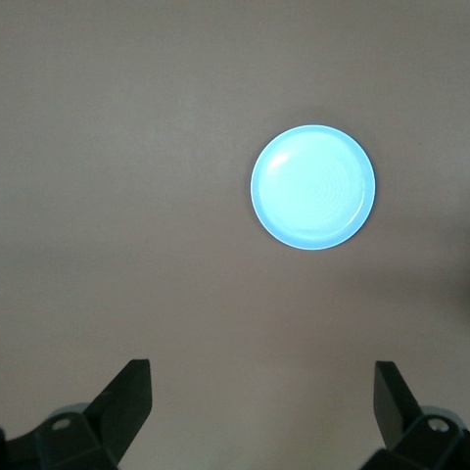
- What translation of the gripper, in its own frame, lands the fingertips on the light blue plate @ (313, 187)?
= 52mm right, 104mm up, 424mm forward
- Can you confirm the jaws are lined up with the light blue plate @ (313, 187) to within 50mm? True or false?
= False
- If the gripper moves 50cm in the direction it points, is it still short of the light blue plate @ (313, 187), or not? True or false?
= False
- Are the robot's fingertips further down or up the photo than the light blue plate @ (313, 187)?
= Down
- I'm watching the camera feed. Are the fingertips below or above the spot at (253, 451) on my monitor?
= Above
